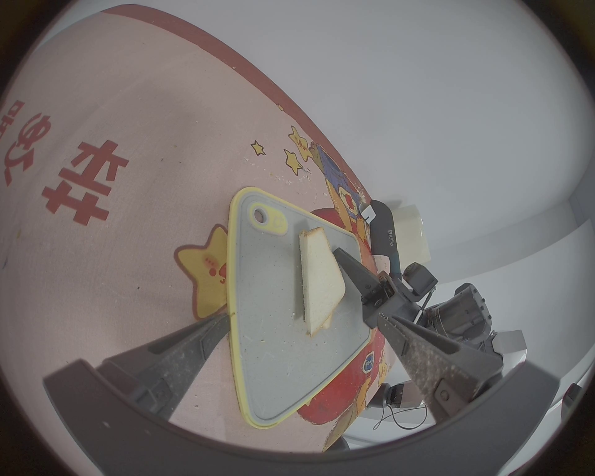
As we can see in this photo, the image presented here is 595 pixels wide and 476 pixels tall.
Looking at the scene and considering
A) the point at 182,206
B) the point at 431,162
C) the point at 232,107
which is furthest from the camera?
the point at 431,162

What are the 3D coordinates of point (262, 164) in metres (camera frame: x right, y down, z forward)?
(-0.036, -0.077, 0.159)

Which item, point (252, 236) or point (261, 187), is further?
point (261, 187)

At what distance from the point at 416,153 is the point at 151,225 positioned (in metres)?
0.606

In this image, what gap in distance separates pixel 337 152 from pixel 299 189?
0.966 feet

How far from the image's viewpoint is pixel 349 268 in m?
0.199

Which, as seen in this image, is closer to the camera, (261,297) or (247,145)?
(261,297)

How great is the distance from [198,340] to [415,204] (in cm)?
82.9

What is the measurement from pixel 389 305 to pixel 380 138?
0.425 metres

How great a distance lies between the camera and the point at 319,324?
0.129 meters

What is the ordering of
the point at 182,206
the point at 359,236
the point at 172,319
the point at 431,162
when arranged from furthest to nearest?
1. the point at 431,162
2. the point at 359,236
3. the point at 182,206
4. the point at 172,319

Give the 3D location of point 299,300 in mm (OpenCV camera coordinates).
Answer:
(3, 59, 143)

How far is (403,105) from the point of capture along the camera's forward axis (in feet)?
0.883

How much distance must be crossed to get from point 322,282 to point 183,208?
0.413 feet

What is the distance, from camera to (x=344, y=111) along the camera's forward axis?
308mm

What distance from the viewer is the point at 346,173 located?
16.41 inches

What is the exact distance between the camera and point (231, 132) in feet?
0.451

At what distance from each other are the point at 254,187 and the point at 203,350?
127mm

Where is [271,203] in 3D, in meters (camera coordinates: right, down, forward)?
(-0.024, -0.032, 0.149)

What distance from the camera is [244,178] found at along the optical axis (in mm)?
136

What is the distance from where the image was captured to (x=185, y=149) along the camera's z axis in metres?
0.097

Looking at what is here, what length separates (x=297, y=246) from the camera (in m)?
0.162

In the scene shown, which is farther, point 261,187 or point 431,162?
point 431,162
